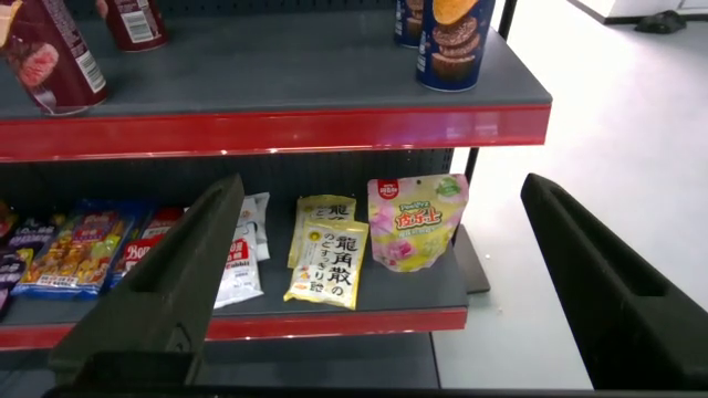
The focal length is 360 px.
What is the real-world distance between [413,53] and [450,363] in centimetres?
103.2

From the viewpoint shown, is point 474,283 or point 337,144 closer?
point 337,144

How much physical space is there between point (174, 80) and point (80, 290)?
50.7 cm

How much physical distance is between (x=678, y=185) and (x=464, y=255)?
1.272m

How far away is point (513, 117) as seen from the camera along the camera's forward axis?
1.201 ft

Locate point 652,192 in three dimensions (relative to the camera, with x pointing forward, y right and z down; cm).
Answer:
(175.2, 144.4, -3.3)

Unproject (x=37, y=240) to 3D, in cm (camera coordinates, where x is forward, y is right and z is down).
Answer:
(77.4, -66.6, 8.6)

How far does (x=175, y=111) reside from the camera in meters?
0.355

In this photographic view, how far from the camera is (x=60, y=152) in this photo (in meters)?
0.367

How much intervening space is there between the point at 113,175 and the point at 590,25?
3.626 metres

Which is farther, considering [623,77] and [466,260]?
[623,77]

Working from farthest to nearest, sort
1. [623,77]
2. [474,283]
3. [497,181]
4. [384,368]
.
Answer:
1. [623,77]
2. [497,181]
3. [474,283]
4. [384,368]

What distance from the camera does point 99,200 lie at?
0.834 m

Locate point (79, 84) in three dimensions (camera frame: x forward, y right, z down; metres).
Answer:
(0.344, -0.257, -0.109)

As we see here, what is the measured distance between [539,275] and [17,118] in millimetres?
1507

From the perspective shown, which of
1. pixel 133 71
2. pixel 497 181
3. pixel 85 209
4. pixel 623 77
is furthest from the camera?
pixel 623 77

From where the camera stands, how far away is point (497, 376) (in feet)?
3.733

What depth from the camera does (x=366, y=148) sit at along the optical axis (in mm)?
370

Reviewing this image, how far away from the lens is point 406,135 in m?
0.366

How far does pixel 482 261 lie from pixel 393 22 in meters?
1.117

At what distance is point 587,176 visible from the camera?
72.19 inches

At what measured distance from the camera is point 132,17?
45.0cm

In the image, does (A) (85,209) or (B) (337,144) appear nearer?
(B) (337,144)
